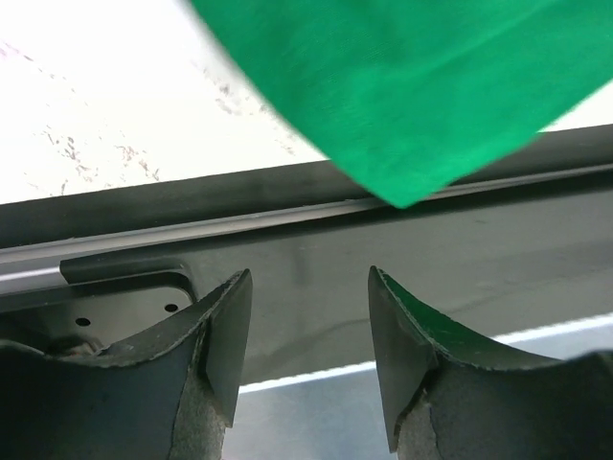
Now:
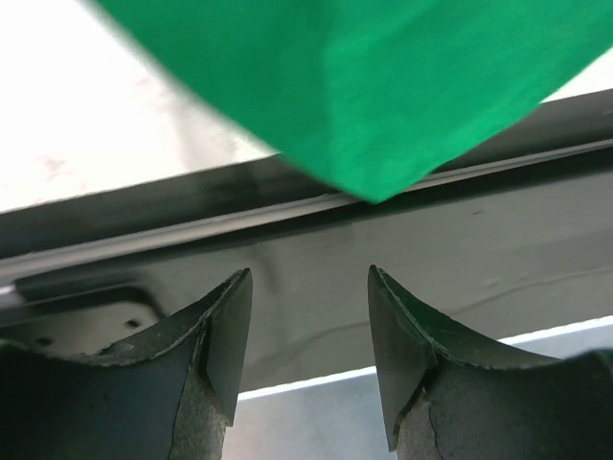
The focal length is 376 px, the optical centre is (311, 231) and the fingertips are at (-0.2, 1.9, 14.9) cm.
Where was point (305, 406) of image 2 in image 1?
[306, 400]
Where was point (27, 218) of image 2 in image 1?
[75, 205]
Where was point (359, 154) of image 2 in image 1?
[392, 165]
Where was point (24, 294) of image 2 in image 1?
[67, 276]
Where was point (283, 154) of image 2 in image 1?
[332, 161]
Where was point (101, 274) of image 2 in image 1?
[141, 260]
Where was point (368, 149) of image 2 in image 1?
[400, 161]
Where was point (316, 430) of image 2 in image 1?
[312, 426]
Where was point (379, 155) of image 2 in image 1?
[406, 167]
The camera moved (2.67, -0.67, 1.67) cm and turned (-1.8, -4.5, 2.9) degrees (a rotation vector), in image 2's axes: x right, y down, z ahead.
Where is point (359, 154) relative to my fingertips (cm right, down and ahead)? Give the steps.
Match in image 1: (392, 165)
Lens distortion: small
Without the rotation = (392, 165) rotated by (1.8, 4.5, -2.9) degrees = (420, 146)
Shift in x = 420 - 359 = 61 px
Pixels from centre = 420 - 311 = 109 px
Depth = (focal length * move right - pixels from centre * move ahead) / shift = (376 * 2.67 - 109 * 1.67) / 61 = (1003.92 - 182.03) / 61 = 821.89 / 61 = 13.5 cm
Right of the camera = (x - centre x) * depth / focal length = (359 - 311) * 13.5 / 376 = 1.7 cm
Down from the camera = (y - centre y) * depth / focal length = (154 - 231) * 13.5 / 376 = -2.8 cm
Offset = (right, down, depth) - fingertips = (1.7, -2.8, 13.5) - (-0.2, 1.9, 14.9) = (1.9, -4.7, -1.4) cm
Is that point where the fingertips would close? no
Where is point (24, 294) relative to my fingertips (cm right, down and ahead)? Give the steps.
Match in image 1: (67, 276)
Lens distortion: small
Without the rotation = (67, 276) rotated by (1.8, 4.5, -2.9) degrees = (110, 273)
Shift in x = 110 - 24 = 86 px
Pixels from centre = 110 - 311 = -201 px
Depth = (focal length * move right - pixels from centre * move ahead) / shift = (376 * 2.67 - (-201) * 1.67) / 86 = (1003.92 - (-335.67)) / 86 = 1339.59 / 86 = 15.6 cm
Right of the camera ~ -12.1 cm
Down from the camera ~ 2.7 cm
Offset = (right, down, depth) - fingertips = (-12.1, 2.7, 15.6) - (-0.2, 1.9, 14.9) = (-11.9, 0.8, 0.7) cm
Is that point where the fingertips would close? no
